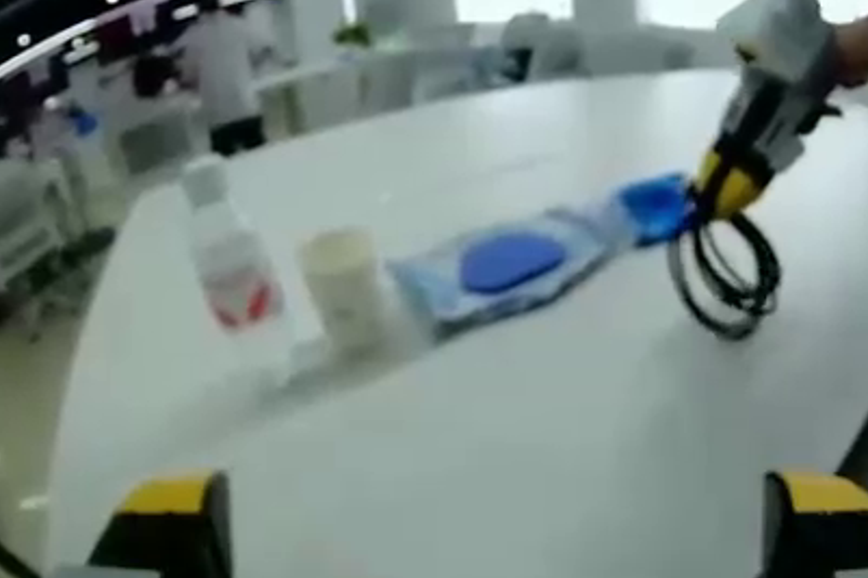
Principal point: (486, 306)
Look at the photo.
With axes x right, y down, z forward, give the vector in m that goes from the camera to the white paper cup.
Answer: (-0.112, -0.024, 0.327)
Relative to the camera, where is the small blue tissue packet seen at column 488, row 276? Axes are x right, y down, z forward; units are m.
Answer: (-0.002, -0.012, 0.417)
